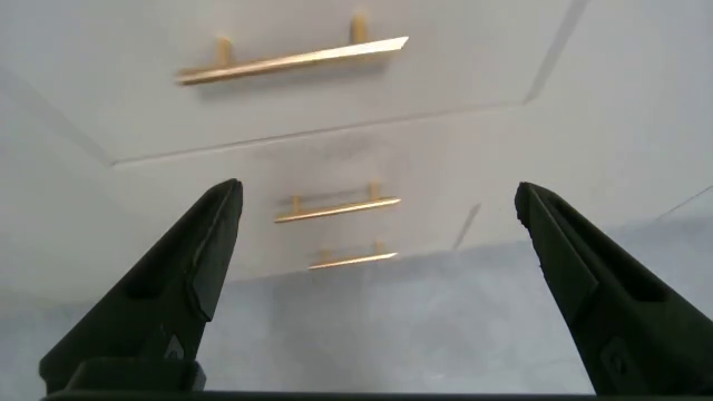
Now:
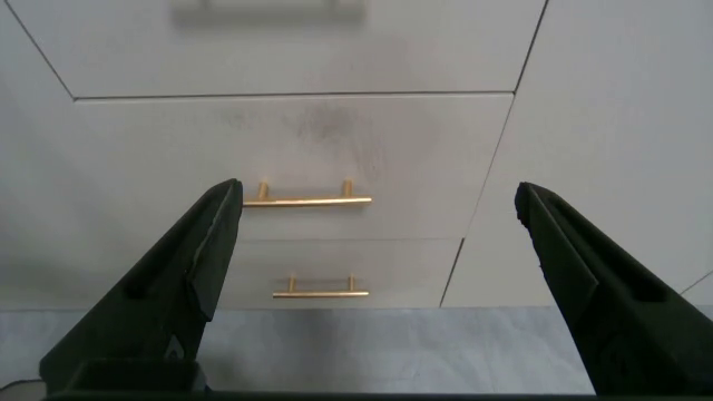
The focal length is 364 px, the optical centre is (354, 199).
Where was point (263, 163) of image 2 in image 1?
[301, 186]
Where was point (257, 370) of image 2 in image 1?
[303, 320]
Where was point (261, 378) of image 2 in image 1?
[307, 326]
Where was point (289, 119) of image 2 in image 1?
[323, 157]
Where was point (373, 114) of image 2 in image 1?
[396, 142]
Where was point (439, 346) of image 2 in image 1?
[453, 281]
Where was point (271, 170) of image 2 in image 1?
[308, 189]
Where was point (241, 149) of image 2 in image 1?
[282, 181]
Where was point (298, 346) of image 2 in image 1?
[333, 297]
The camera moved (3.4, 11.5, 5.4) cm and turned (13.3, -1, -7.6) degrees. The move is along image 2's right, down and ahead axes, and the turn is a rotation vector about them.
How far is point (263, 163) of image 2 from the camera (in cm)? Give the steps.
Match in image 1: (301, 186)
Lens distortion: small
With the camera's turn undone = (301, 186) rotated by (-13.3, 1, 7.6) degrees = (303, 264)
Shift in y = 264 - 163 = 101 px
Pixels from centre = 264 - 199 = 65 px
Depth = (focal length * move down - pixels from centre * move ahead) / shift = (364 * 11.5 - 65 * 5.4) / 101 = (4186 - 351) / 101 = 3835 / 101 = 38.0 cm
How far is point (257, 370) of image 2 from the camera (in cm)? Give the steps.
Match in image 1: (303, 320)
Lens distortion: small
With the camera's turn undone = (303, 320) rotated by (-13.3, 1, 7.6) degrees = (281, 414)
Shift in y = 414 - 370 = 44 px
Pixels from centre = 414 - 199 = 215 px
Depth = (focal length * move down - pixels from centre * move ahead) / shift = (364 * 11.5 - 215 * 5.4) / 44 = (4186 - 1161) / 44 = 3025 / 44 = 68.8 cm
